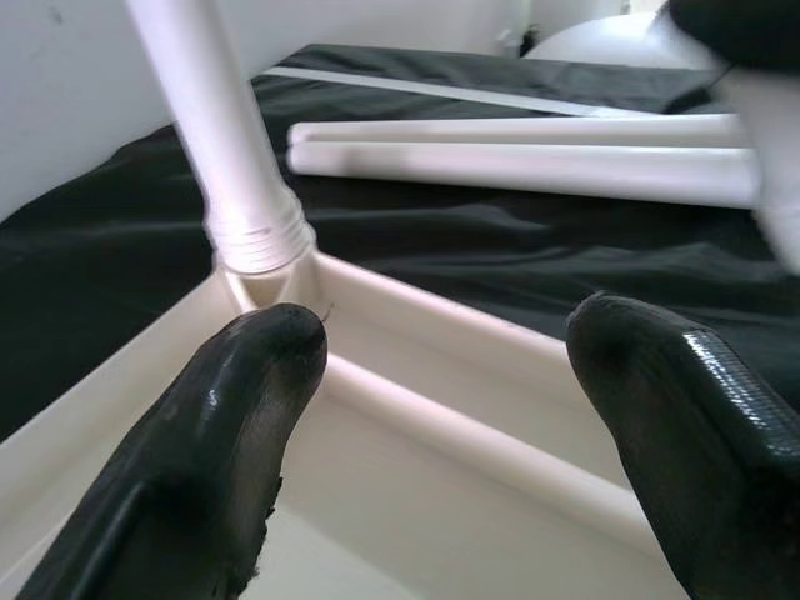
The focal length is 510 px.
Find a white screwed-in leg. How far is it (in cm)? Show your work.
Position in the image: (259, 231)
Edges: (183, 142), (258, 112)
Span in the image = √((258 - 183)² + (142 - 112)²) = 81 px
Actual span ≈ 4.0 cm
Distance from the camera = focal length · actual span / span in the image = 510 · 4.0 / 81 = 25.2 cm
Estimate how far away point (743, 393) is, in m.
0.062
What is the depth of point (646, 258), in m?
0.336
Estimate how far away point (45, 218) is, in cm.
42.8
